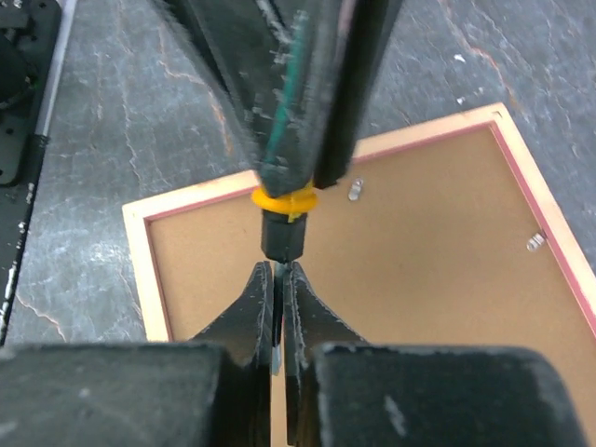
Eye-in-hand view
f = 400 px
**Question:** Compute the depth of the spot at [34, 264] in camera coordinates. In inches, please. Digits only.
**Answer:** 12.6

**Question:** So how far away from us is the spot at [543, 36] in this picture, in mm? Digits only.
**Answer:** 401

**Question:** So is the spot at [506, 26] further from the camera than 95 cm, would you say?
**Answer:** No

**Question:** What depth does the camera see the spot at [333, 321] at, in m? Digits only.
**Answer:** 0.091

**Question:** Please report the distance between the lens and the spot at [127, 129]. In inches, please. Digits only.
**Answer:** 14.1

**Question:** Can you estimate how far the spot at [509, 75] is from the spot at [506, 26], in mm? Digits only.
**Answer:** 58

